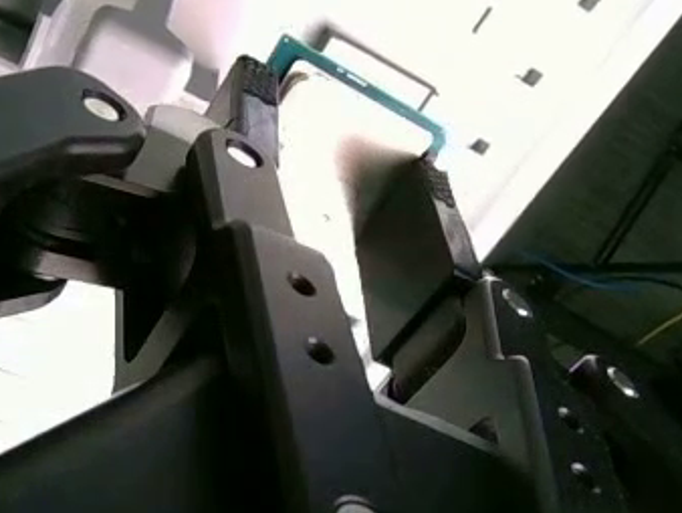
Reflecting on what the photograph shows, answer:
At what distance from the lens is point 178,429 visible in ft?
0.248

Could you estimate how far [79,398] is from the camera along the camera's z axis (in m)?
0.459

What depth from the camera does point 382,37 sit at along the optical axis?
1.176 ft

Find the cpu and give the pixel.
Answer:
[358, 69]

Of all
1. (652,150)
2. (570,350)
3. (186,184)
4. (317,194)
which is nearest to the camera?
(186,184)

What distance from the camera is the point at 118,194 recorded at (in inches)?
4.26

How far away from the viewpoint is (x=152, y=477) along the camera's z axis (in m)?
0.069

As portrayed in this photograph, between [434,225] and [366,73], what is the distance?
225 mm

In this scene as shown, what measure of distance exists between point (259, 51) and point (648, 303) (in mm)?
1323

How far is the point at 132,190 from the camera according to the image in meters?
0.109

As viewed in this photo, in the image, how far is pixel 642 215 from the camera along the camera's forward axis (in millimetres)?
1411

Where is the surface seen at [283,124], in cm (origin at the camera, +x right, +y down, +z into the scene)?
(-1.1, -2.5, 15.2)

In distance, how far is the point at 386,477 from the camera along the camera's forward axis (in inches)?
2.95

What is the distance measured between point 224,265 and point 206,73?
0.278 m

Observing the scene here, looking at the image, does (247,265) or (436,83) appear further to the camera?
(436,83)

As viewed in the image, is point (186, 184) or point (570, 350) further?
point (570, 350)

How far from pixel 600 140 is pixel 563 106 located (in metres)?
0.996

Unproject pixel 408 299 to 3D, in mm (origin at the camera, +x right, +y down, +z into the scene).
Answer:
(12, 8, 144)
